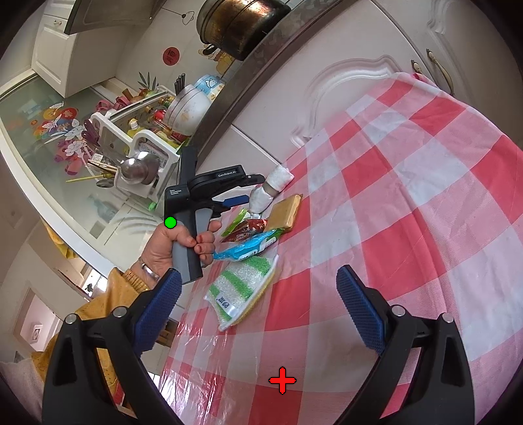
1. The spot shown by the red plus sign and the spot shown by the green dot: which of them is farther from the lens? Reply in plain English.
The spot shown by the green dot lies farther out.
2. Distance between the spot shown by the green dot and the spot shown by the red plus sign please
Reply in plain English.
I get 25.2 centimetres.
